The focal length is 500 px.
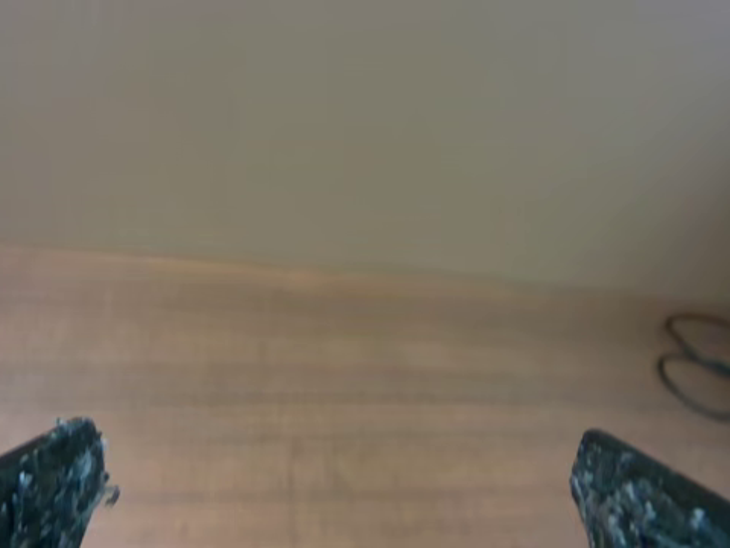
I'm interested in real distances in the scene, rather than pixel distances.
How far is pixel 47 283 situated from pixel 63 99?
0.629 ft

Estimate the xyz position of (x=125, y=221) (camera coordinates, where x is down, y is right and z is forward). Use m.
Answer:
(-0.063, -0.287, 0.577)

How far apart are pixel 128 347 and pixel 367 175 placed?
32.8 cm

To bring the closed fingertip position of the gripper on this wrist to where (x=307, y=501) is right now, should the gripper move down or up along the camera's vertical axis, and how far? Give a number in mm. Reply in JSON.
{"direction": "down", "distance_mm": 134}

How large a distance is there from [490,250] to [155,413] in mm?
479

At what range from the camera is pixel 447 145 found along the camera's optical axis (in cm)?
59.7

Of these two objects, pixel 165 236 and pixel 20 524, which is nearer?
pixel 20 524

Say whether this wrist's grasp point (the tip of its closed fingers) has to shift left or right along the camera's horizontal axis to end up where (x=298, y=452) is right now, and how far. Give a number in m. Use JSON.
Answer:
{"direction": "left", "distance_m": 0.049}

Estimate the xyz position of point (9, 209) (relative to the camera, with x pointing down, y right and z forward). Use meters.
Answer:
(-0.074, -0.407, 0.544)

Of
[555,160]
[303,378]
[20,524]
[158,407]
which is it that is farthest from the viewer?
[555,160]

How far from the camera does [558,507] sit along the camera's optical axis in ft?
1.334

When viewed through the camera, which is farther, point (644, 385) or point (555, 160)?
point (555, 160)

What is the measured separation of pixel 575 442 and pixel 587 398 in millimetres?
76

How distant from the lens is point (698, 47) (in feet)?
1.913

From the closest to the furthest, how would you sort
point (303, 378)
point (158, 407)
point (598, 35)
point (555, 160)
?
point (158, 407), point (303, 378), point (598, 35), point (555, 160)

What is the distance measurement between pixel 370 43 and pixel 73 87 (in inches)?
12.16

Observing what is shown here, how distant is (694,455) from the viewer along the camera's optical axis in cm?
49.7

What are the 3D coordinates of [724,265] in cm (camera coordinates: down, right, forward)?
(-1.3, 56.2, 78.7)

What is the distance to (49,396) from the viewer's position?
0.385 meters

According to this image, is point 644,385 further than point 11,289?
Yes

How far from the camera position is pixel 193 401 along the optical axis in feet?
1.362

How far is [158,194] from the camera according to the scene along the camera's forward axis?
22.31 inches

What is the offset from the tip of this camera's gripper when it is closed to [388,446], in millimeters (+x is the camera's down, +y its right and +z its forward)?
(113, 25, 326)

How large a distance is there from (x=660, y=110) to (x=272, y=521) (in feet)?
2.081

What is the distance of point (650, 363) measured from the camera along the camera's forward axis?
2.035 feet

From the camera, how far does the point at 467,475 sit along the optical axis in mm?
413

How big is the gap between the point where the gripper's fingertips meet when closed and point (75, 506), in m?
0.048
